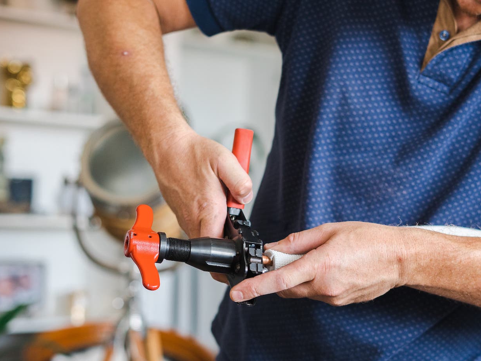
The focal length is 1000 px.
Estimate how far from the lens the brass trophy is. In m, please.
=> 3.08 meters
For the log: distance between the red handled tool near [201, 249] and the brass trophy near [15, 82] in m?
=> 2.22 meters
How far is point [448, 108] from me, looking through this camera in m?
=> 1.24 meters
